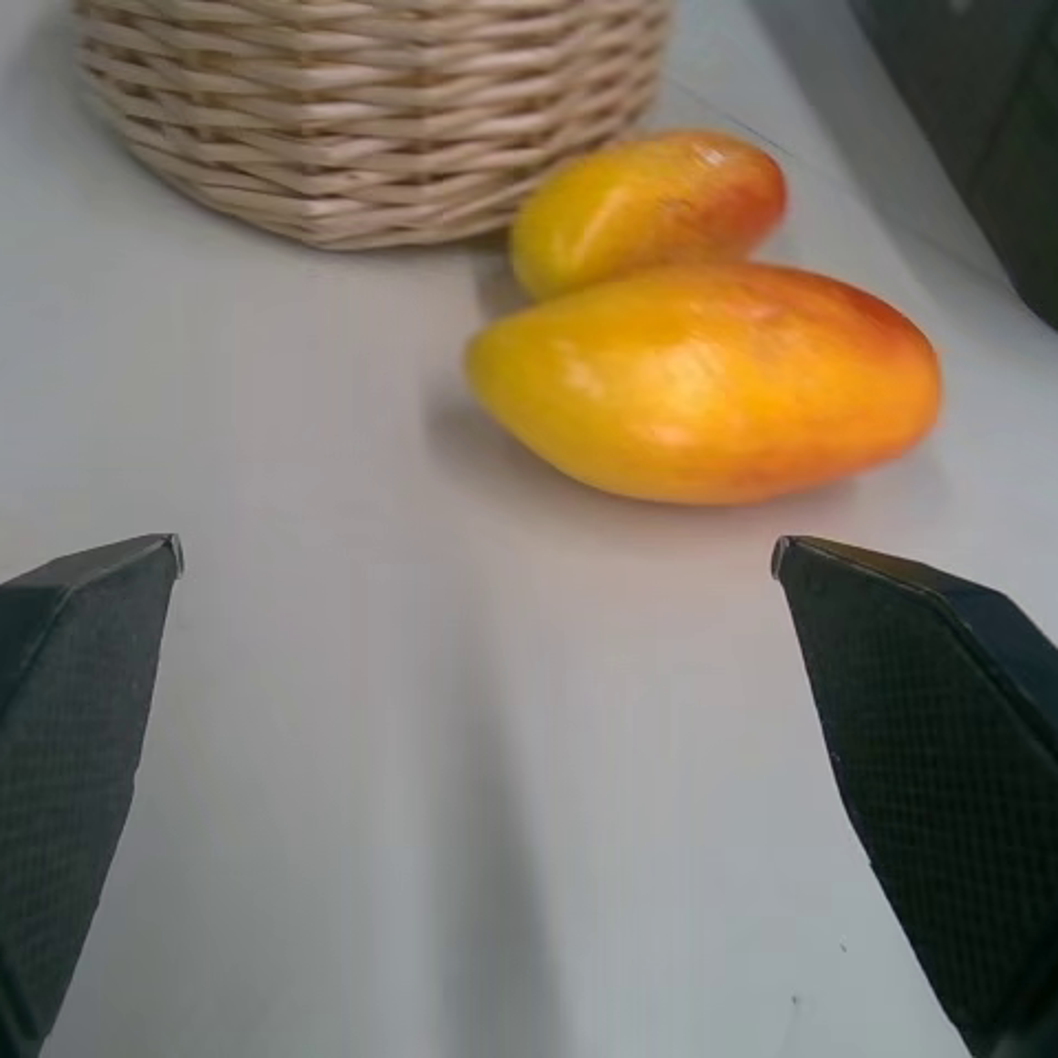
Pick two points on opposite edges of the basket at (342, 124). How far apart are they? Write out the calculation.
Physical span: about 16.1 cm
Opposite edges: (111, 124), (633, 124)
Apparent span = 633 - 111 = 522 px
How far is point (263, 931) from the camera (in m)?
0.150
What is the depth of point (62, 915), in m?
0.069
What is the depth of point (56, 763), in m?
0.068
